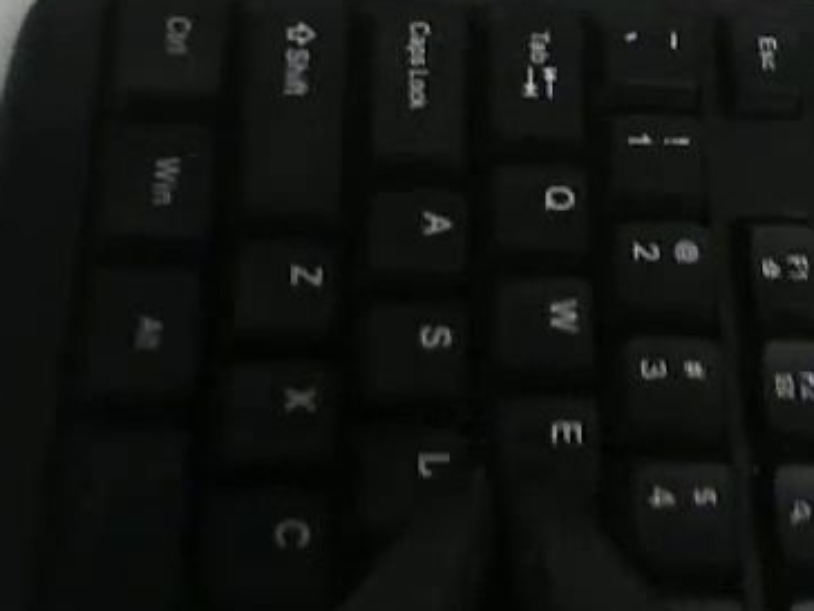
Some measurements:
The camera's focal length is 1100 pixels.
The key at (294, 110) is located 3 in from the end effector's fingertips.
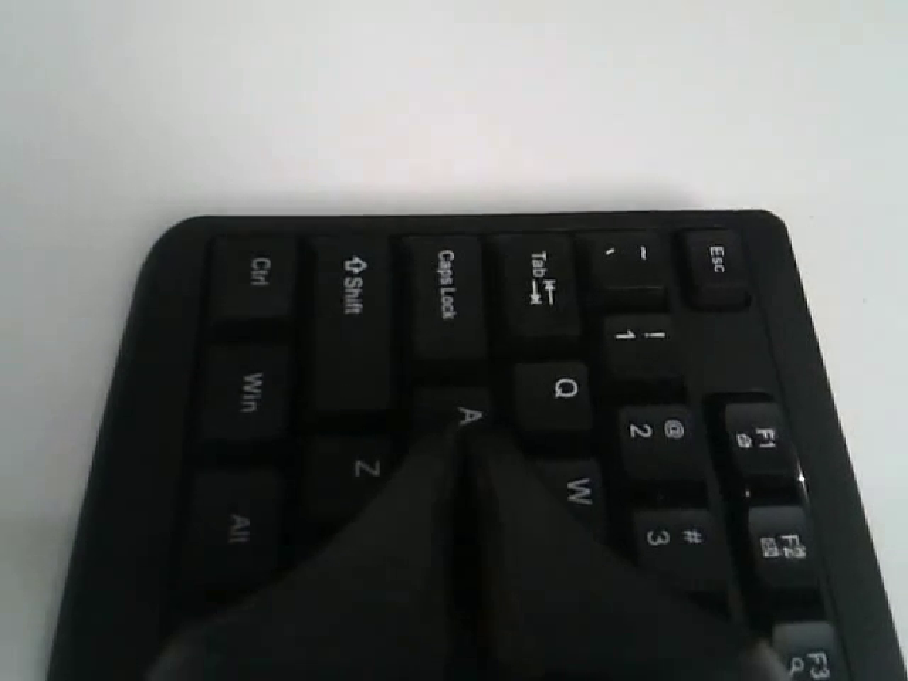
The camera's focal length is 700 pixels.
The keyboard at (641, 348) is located 2 in from the end effector's fingertips.
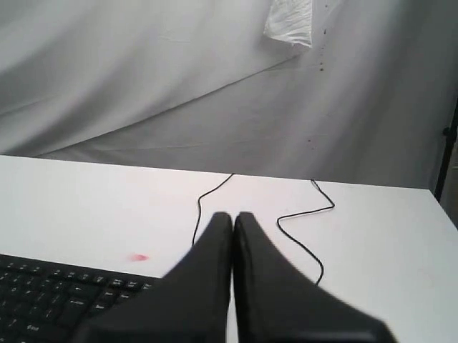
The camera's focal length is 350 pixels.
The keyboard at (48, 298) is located 14 in from the end effector's fingertips.
